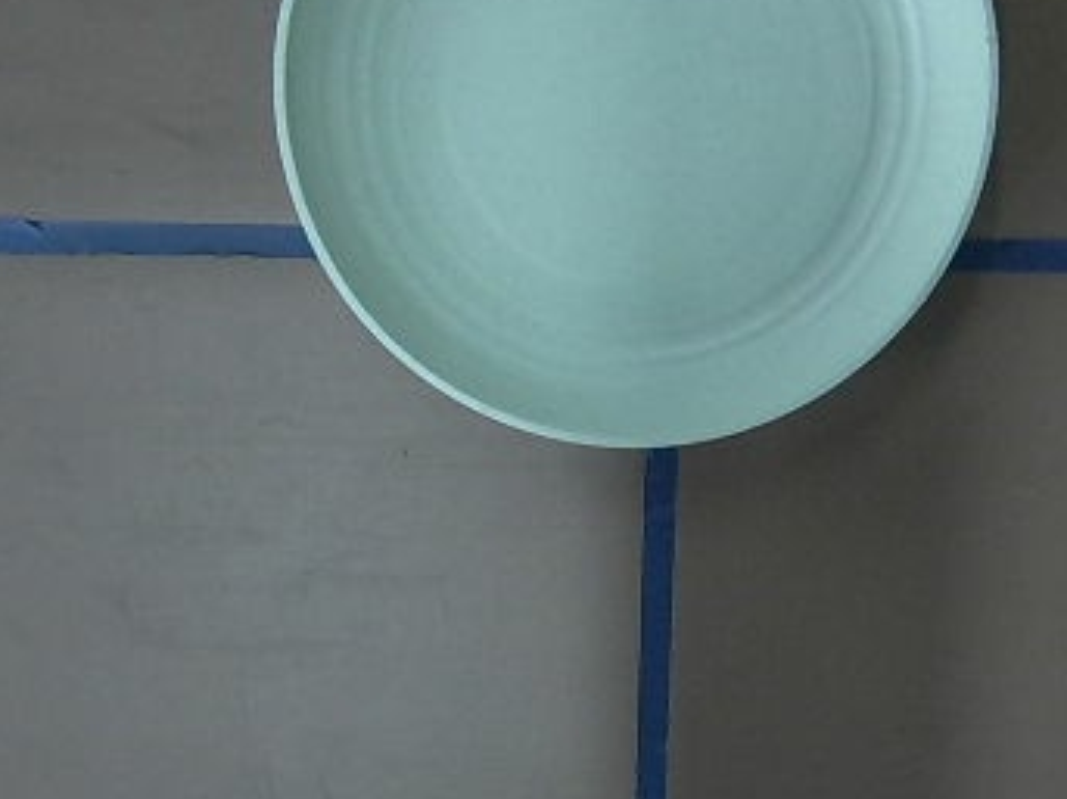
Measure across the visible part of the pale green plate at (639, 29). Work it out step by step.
Real size ≈ 19.6 cm
Edges: (278, 77), (993, 77)
Size in pixels = 993 - 278 = 715 px
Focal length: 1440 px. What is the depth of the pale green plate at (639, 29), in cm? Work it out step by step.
Depth = focal length * real size / size in pixels = 1440 * 19.6 / 715 = 39.5 cm
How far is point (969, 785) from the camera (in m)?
0.466
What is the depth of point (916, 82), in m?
0.412
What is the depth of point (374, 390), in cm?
44.0
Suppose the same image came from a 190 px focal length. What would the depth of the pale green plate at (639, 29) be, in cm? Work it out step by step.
Depth = focal length * real size / size in pixels = 190 * 19.6 / 715 = 5.2 cm
